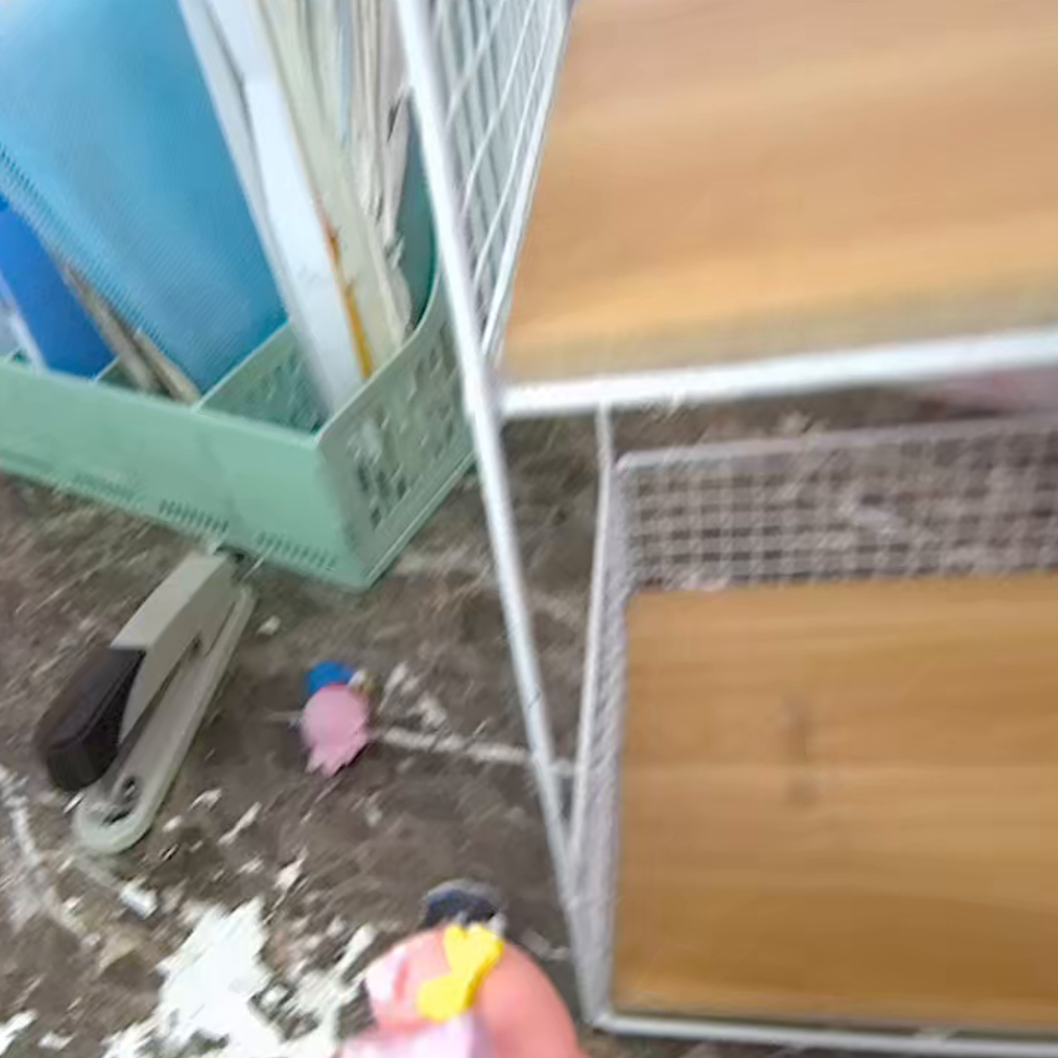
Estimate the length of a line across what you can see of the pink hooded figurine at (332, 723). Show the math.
True size ≈ 4.8 cm
Opposite edges: (330, 662), (335, 771)
Apparent size = √((335 - 330)² + (771 - 662)²) = 109 px
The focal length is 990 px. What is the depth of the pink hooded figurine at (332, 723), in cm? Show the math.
Depth = focal length × true size / apparent size = 990 × 4.8 / 109 = 43.6 cm
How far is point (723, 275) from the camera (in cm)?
17.4
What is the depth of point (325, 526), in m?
0.496
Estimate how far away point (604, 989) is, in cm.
34.1
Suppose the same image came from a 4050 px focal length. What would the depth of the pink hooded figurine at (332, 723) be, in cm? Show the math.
Depth = focal length × true size / apparent size = 4050 × 4.8 / 109 = 178.3 cm
